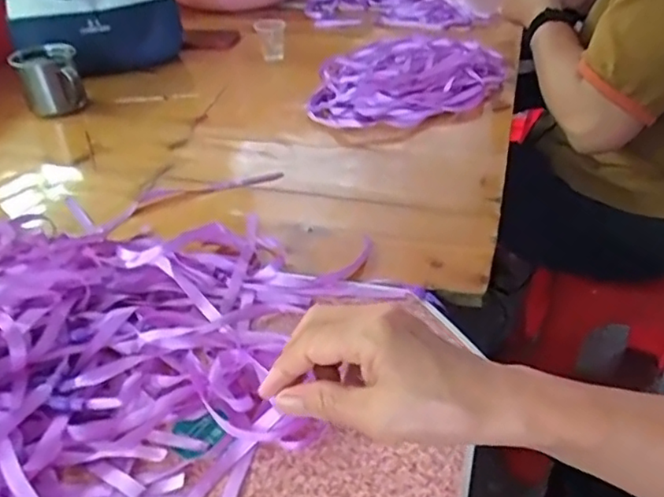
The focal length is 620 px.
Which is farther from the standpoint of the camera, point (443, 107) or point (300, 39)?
point (300, 39)

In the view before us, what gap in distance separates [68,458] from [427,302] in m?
0.29

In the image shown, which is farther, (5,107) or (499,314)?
(499,314)

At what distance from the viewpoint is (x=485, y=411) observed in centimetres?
32.1

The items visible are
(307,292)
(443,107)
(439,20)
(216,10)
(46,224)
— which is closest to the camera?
(307,292)

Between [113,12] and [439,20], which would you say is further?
[439,20]

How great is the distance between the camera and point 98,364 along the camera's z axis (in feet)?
1.56

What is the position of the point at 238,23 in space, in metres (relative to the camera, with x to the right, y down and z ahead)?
(-0.178, -0.431, 1.199)

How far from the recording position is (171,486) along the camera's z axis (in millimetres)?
397

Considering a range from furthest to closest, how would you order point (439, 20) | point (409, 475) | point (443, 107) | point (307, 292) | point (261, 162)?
point (439, 20)
point (443, 107)
point (261, 162)
point (307, 292)
point (409, 475)

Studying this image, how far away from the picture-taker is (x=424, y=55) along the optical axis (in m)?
0.93

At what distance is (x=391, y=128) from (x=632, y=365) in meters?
0.91

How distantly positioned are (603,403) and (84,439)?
32.6 cm

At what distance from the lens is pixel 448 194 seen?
0.65 m

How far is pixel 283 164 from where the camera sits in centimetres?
73.5

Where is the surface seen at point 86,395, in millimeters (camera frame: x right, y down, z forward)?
(-171, 103, 445)

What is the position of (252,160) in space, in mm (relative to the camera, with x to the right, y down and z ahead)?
(-94, -105, 746)

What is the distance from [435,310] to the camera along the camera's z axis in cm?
51.2

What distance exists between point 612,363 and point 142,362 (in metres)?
1.17

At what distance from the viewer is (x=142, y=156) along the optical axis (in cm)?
77.8

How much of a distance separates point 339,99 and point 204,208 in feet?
0.88

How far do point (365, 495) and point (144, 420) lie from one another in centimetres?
16.1

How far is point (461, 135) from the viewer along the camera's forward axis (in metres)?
0.76
